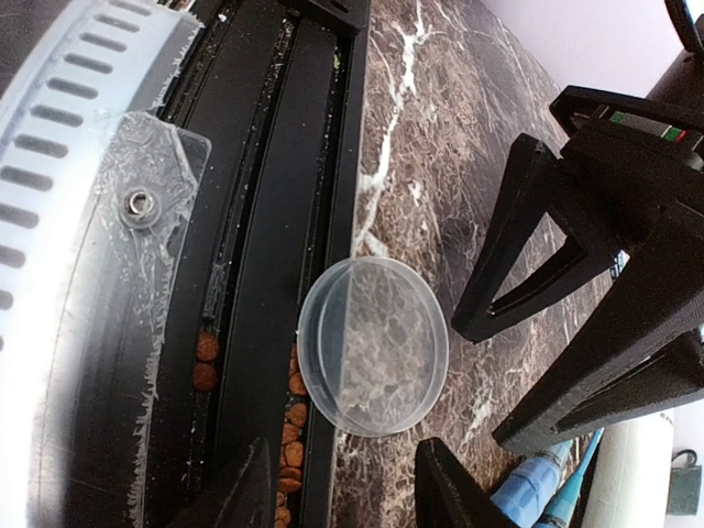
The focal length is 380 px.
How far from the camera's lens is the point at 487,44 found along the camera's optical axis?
303mm

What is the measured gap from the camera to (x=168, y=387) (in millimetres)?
89

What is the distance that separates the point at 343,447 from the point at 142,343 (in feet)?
0.235

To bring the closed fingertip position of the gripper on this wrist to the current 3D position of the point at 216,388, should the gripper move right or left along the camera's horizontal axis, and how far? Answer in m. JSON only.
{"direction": "left", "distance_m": 0.036}

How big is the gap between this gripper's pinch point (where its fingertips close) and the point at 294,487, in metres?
0.025

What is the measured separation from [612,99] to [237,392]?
0.143 m

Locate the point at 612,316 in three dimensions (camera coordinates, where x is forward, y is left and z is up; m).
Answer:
(0.067, -0.059, -0.011)

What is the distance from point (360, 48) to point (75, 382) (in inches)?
7.43

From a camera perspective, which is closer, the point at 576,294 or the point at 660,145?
the point at 660,145

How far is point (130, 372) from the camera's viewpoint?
0.081 metres

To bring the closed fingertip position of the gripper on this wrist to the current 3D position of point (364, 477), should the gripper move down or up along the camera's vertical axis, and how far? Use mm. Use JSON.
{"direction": "down", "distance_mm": 22}

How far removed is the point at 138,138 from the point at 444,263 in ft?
0.440

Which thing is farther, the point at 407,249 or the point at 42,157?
the point at 407,249

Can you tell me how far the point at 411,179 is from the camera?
0.554 ft

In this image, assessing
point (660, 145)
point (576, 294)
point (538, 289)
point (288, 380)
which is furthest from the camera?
point (576, 294)

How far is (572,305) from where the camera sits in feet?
0.842

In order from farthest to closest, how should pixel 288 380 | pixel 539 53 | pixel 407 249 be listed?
pixel 539 53
pixel 407 249
pixel 288 380

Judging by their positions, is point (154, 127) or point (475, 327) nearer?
point (154, 127)

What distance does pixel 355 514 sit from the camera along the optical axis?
11.0cm

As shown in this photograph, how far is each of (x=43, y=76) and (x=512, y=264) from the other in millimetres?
168

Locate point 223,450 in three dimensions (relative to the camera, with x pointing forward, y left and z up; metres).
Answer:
(0.093, 0.033, -0.052)

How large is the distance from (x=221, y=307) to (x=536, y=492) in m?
0.159

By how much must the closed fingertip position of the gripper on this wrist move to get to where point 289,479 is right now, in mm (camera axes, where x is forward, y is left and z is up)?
(10, 16, -14)

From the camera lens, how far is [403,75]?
0.628ft

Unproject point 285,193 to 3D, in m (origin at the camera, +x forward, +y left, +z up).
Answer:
(0.126, 0.019, 0.024)

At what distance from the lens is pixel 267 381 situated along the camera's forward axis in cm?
10.7

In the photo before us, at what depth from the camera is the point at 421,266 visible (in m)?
0.158
